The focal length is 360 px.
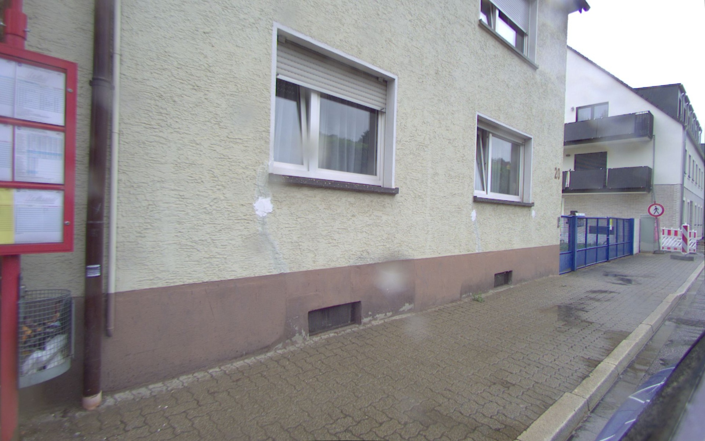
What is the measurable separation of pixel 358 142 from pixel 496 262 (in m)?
3.56

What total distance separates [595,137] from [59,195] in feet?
83.8

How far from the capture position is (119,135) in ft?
8.59

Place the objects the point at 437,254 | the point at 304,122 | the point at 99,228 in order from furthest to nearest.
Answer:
the point at 437,254 → the point at 304,122 → the point at 99,228

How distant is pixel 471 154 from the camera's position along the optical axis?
237 inches

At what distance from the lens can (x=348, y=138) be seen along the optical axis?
4.87 m

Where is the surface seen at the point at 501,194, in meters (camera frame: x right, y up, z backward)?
(3.04, 0.41, -7.23)

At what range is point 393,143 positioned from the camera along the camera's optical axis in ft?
15.6

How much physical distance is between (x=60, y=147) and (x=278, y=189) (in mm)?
1732

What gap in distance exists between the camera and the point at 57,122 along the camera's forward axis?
211 cm

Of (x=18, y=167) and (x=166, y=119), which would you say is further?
(x=166, y=119)

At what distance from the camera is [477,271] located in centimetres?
623

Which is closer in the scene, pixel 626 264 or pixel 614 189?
pixel 626 264

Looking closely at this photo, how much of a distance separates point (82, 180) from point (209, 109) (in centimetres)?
108

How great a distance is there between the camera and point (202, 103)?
9.98 ft

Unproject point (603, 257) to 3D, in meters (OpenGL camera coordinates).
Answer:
(8.58, -1.34, -12.23)

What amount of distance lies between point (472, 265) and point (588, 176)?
19.8m

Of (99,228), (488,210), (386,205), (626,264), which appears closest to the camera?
(99,228)

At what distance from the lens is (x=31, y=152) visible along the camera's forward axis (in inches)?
80.0

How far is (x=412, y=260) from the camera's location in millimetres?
4993

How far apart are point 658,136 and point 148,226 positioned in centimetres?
2607

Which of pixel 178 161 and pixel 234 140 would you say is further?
pixel 234 140

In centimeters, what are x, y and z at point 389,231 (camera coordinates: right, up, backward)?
(54, -19, -468)
